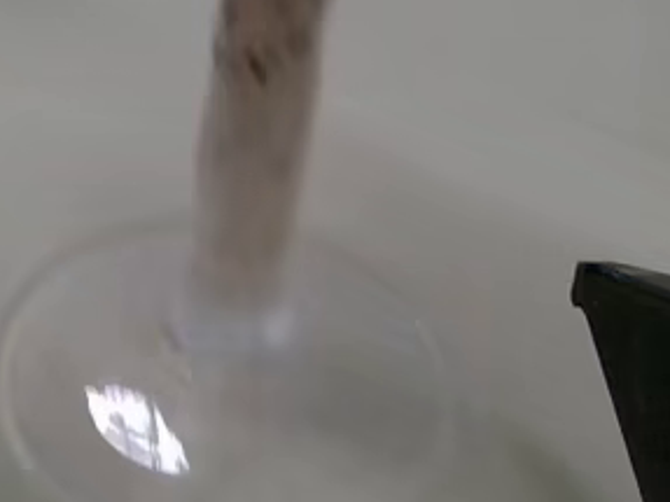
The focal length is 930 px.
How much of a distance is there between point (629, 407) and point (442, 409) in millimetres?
40

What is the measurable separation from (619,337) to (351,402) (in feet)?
0.145

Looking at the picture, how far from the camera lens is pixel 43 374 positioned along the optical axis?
12.6 centimetres

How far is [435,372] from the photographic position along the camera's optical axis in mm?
139

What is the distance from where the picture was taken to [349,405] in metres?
0.132

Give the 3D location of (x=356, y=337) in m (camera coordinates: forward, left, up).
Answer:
(0.141, -0.003, -0.013)

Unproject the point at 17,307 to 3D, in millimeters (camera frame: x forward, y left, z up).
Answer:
(134, 48, -9)

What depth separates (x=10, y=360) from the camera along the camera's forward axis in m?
0.126

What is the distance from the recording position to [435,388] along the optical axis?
137 millimetres

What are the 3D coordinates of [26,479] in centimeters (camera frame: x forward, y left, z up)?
(11.1, 3.8, -2.9)

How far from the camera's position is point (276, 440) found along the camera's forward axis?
12.6cm

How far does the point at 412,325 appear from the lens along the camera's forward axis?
14.4 centimetres

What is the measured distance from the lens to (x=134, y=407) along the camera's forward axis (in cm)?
12.5

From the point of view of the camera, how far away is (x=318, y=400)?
13.2 centimetres
